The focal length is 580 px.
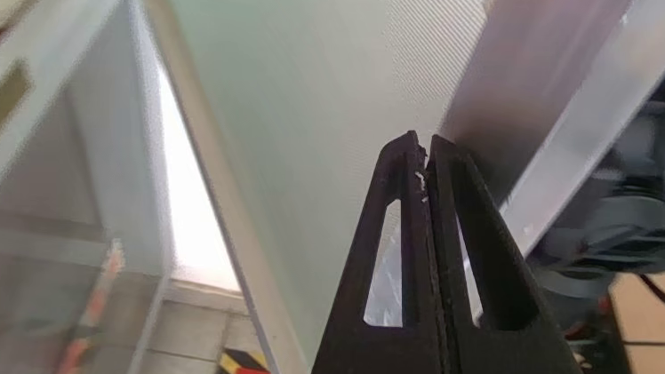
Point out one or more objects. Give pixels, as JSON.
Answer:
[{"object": "door", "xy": [335, 31]}]

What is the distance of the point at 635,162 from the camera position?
0.315 m

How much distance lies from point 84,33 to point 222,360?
1.136 metres

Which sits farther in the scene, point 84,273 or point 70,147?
point 84,273

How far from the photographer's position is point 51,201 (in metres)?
0.617

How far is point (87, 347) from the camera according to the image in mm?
848

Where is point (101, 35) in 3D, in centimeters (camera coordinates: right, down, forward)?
(-25.5, -16.9, 66.2)

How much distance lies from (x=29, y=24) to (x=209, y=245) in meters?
0.678

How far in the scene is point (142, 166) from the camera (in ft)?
2.991

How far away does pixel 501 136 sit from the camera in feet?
0.409

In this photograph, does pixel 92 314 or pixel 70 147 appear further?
pixel 92 314

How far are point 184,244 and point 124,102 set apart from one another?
43.3cm

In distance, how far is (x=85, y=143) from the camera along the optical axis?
67.8 cm

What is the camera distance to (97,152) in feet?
2.365

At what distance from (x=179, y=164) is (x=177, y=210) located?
0.126 m

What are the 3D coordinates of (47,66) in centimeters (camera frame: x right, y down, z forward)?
(-26.2, -11.3, 55.3)

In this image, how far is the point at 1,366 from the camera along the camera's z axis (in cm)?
58.1
